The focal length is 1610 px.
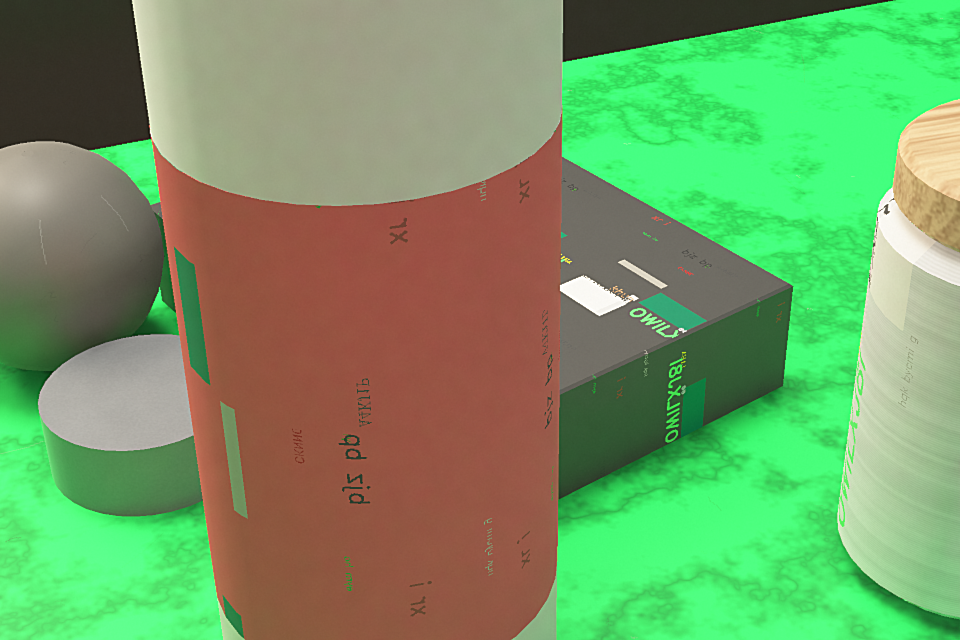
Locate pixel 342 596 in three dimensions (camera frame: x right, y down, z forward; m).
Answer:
(-0.027, 0.054, 0.314)

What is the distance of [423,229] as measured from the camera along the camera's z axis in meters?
0.272

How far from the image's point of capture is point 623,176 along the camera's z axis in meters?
0.594

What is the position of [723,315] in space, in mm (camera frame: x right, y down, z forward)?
(68, -1, 446)

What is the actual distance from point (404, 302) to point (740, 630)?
15.9 centimetres

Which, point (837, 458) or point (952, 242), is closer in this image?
point (952, 242)

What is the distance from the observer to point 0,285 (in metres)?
0.451

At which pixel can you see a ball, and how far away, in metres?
(71, 254), 0.453 metres

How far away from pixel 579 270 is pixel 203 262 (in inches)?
7.81

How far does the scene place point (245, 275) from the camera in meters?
0.279

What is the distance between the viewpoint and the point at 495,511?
31.4cm

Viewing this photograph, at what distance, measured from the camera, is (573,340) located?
0.437 meters

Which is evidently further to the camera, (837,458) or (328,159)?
(837,458)

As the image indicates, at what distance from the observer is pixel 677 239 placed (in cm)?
48.2

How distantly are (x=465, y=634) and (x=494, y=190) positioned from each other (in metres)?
0.099

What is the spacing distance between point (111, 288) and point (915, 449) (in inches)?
8.99

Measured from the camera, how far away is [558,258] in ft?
1.009

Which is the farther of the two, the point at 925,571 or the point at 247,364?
the point at 925,571
